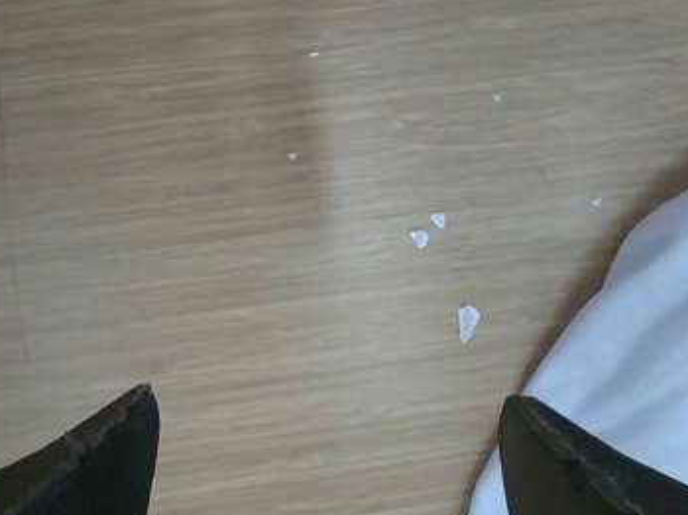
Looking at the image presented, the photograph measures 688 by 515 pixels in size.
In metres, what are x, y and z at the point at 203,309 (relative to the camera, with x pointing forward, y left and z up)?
(0.305, 0.055, -0.021)

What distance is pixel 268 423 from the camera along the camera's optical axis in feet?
1.047

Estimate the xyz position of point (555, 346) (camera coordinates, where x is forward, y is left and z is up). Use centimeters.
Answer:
(32.3, -8.9, -3.8)

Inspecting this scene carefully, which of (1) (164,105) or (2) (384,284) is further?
(2) (384,284)

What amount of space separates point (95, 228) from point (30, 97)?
5.1 centimetres

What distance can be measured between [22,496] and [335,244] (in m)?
0.220

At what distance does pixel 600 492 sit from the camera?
0.092 m

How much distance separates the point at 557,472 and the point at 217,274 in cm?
21.0

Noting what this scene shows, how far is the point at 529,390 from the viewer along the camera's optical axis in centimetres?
32.5

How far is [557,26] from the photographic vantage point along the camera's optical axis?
29.6cm

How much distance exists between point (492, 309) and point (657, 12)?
13.1 centimetres

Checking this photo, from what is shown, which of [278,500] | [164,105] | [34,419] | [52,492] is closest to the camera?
[52,492]

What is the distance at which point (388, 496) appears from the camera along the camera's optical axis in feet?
1.095

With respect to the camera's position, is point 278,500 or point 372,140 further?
point 278,500

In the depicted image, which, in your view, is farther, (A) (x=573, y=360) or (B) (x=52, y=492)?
(A) (x=573, y=360)

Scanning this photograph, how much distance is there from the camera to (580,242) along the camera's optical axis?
0.317 m

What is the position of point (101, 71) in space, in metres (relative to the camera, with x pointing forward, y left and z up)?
(0.280, 0.086, 0.066)

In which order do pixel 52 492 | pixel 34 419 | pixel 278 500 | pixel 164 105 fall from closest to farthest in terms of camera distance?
pixel 52 492
pixel 164 105
pixel 34 419
pixel 278 500

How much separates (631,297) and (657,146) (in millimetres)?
62

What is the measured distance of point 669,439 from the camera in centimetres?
32.9

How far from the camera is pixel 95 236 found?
29.4 cm

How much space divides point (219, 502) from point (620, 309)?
7.35 inches

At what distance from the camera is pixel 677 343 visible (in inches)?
12.42
